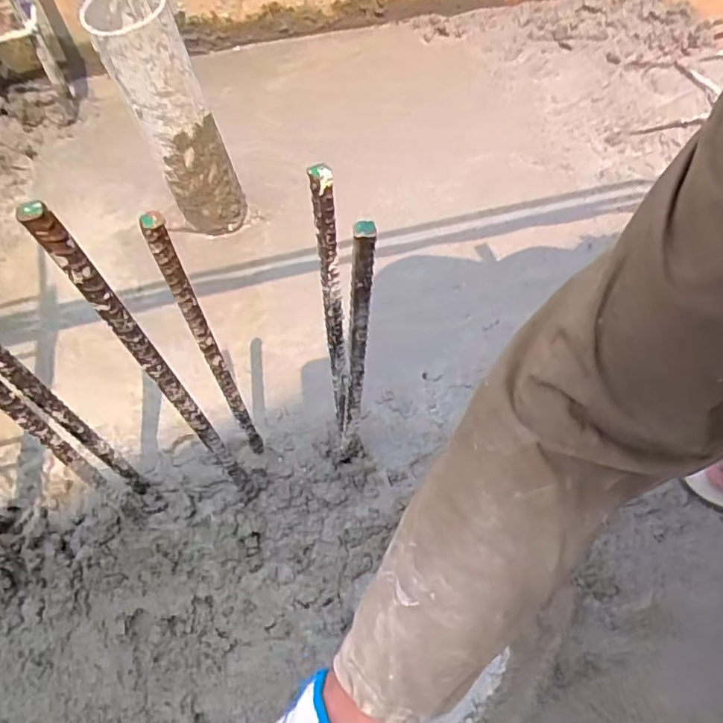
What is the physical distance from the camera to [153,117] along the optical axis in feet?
1.842

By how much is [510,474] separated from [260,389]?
0.371m

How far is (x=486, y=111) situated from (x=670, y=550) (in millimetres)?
637

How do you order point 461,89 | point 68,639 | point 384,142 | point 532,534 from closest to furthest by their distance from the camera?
point 532,534 → point 68,639 → point 384,142 → point 461,89

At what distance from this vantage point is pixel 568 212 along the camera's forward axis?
74.5 cm

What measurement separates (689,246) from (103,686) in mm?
519

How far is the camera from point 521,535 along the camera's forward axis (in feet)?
0.972

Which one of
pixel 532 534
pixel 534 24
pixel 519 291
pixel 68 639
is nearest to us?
pixel 532 534

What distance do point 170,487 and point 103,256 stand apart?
325 mm

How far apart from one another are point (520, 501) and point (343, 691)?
5.73 inches

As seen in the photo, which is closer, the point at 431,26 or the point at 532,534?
the point at 532,534

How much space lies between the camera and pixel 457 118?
2.753 feet

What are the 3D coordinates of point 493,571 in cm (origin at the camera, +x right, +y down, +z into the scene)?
(6.7, 10.7, 29.9)

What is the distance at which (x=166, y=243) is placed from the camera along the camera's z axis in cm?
28.5

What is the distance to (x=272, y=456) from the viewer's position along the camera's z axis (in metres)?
0.552

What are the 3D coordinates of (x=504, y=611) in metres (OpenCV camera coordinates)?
(0.075, 0.132, 0.311)

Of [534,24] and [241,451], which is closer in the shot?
[241,451]

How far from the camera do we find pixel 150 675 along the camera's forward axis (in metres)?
0.480

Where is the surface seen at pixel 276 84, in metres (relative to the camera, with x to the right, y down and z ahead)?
(-0.126, -0.412, 0.876)

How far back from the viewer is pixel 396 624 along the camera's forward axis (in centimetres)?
31.0

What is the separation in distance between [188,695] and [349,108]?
2.458 ft

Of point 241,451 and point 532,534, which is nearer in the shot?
point 532,534

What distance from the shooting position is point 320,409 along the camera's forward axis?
0.583m
